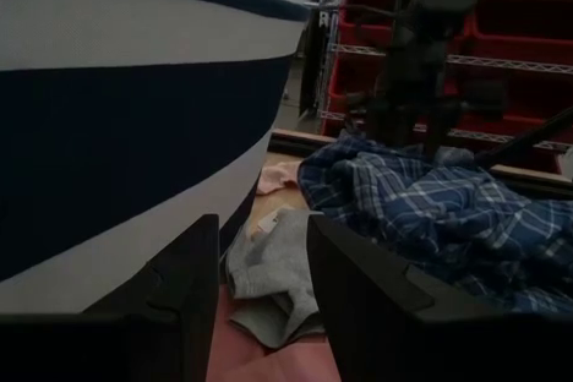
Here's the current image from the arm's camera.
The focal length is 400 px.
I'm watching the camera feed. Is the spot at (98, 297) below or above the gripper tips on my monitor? Below
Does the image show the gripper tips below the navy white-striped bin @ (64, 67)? Yes
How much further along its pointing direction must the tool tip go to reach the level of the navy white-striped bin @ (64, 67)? 1.5 centimeters
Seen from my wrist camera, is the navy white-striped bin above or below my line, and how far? Up: 4.3 centimeters
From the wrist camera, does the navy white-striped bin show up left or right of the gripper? Left
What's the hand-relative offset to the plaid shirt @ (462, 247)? Right: 18.0 centimeters; down: 12.1 centimeters; forward: 18.8 centimeters
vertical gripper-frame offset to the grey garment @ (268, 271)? Down: 14.3 centimeters
